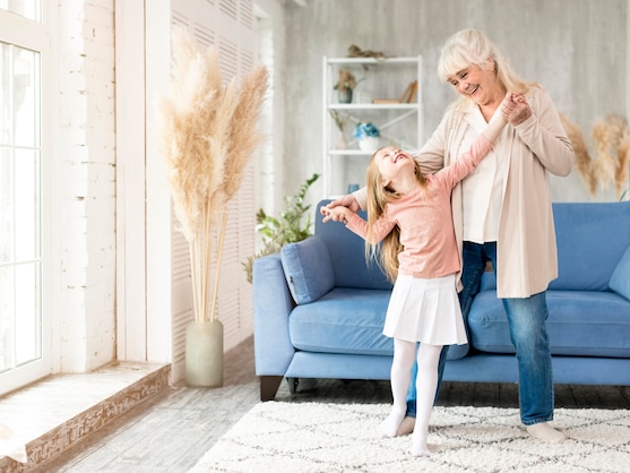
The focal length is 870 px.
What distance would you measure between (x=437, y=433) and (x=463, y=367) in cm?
46

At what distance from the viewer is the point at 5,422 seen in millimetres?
2958

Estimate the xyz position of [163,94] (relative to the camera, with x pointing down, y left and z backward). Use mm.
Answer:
(-623, 665, -3800)

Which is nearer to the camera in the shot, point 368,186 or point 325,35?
point 368,186

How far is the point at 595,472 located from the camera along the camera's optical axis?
2.72m

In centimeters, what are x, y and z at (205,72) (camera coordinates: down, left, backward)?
(-71, 48, -377)

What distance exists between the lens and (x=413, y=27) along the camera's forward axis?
6.73m

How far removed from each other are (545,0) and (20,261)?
4.67 m

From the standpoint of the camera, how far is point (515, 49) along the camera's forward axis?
662 centimetres

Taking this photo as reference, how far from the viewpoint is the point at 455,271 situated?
9.77 ft

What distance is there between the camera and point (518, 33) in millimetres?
6616

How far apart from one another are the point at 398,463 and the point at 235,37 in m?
3.11

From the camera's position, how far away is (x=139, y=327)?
13.4 ft

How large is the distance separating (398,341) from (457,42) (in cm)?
103

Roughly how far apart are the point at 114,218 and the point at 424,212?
170 centimetres

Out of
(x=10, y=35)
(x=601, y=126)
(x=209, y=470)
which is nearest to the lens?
(x=209, y=470)

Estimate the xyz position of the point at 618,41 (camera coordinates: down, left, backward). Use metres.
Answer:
(-1.46, -2.27, -6.53)

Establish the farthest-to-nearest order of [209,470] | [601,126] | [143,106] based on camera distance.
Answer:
[601,126], [143,106], [209,470]

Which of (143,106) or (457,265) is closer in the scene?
(457,265)

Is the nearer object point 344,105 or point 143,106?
point 143,106

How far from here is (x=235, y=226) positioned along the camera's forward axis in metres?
5.15

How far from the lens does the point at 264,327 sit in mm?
3712

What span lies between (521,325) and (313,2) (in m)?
4.47
